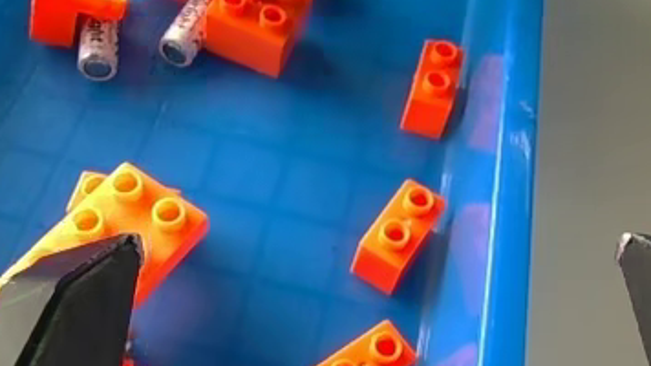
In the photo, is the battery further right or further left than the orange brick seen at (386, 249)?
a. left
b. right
a
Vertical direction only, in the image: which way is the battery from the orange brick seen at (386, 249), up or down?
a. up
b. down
a
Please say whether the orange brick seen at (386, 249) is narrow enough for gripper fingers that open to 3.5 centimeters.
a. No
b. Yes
b
